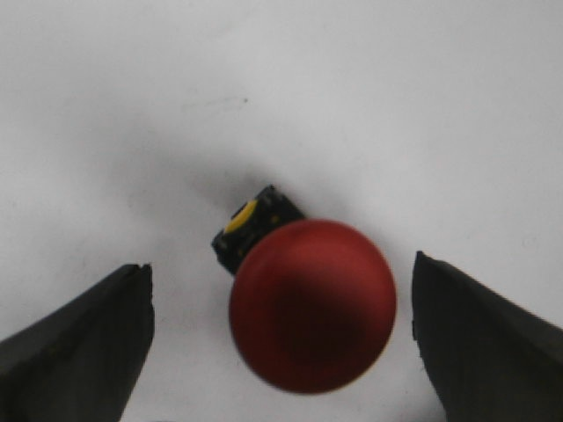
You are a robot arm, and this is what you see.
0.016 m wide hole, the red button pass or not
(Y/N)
N
